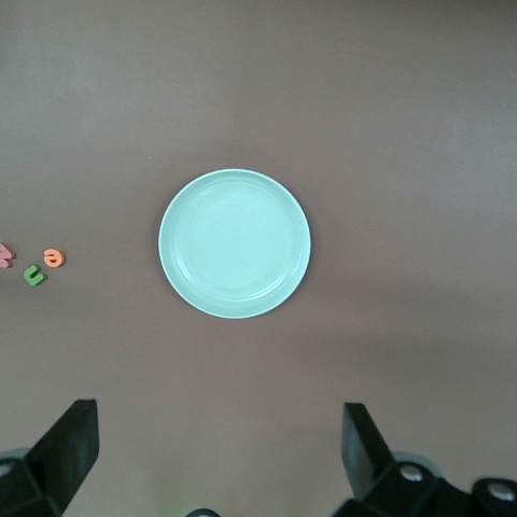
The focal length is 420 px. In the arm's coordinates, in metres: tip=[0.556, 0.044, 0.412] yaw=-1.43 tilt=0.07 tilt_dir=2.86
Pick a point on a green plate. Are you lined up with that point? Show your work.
Green plate: pixel (236, 245)
Where the gripper would land: (249, 249)
Offset right in the image ≈ -0.017 m
Offset up in the image ≈ 0.006 m
Image right, in the arm's axes = (cos(yaw), sin(yaw)) = (cos(-1.43), sin(-1.43)) = (0.140, -0.990)
Image up, in the arm's axes = (-sin(yaw), cos(yaw)) = (0.990, 0.140)
Move = offset right · image right + offset up · image up = -0.017 · (0.140, -0.990) + 0.006 · (0.990, 0.140) = (0.004, 0.018) m
New position = tip + move = (0.556, 0.044) + (0.004, 0.018) = (0.560, 0.062) m
Distance to move = √(0.004² + 0.018²) = 0.018 m
Lined up (within 0.02 m)? 0.018 < 0.02, so yes
